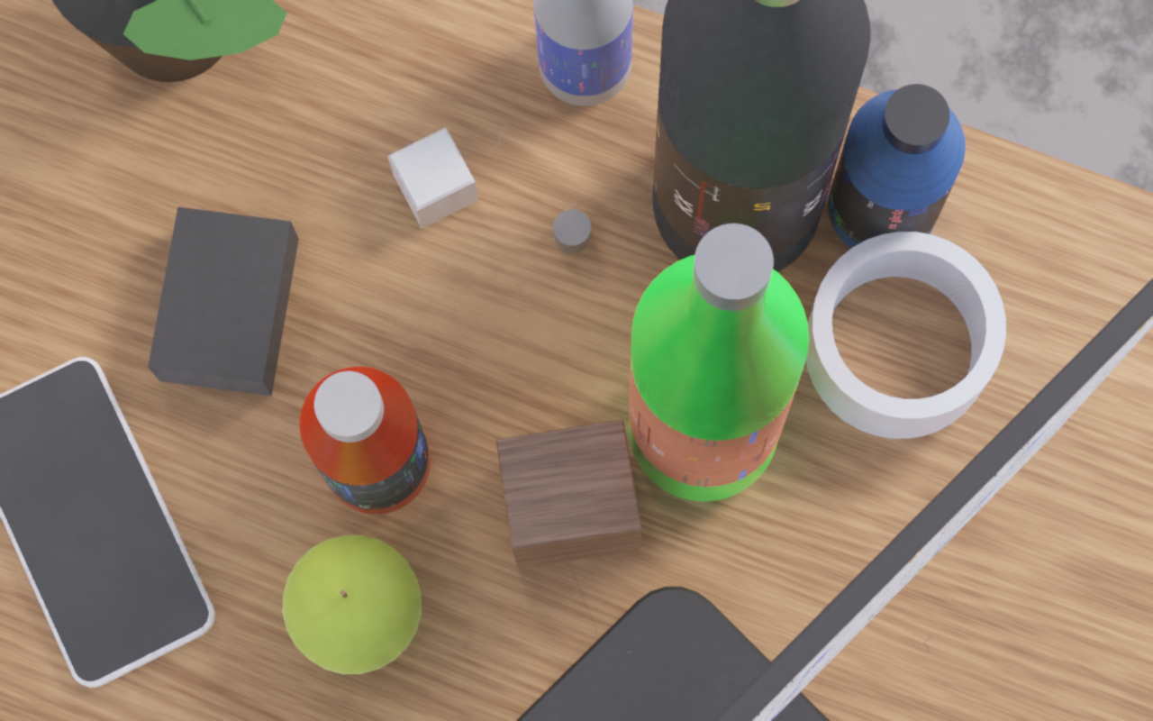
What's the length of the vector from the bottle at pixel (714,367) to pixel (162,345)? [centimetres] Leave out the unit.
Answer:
33.3
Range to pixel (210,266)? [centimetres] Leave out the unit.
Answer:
115.1
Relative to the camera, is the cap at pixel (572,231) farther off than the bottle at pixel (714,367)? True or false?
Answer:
true
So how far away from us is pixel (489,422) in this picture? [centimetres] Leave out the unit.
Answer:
116.1
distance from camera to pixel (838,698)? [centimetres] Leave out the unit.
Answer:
112.5
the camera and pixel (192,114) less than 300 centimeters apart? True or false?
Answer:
true
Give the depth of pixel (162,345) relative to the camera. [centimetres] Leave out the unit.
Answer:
114.1
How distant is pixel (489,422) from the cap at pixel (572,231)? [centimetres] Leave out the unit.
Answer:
10.7
